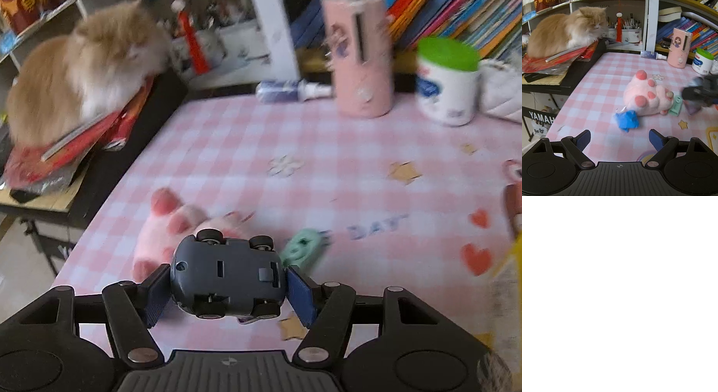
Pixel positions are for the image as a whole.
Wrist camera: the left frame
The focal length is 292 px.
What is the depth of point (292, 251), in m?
0.24
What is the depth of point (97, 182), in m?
0.41
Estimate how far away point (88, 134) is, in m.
0.43
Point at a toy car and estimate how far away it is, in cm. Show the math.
Position in the image: (228, 274)
Endpoints: (170, 273), (285, 275)
Span in pixels = √((285 − 170)² + (275 − 273)²) = 115 px
True span ≈ 5.1 cm
Depth = focal length × true span / span in pixels = 292 × 5.1 / 115 = 12.9 cm
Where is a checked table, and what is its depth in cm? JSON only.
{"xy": [354, 146], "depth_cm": 32.4}
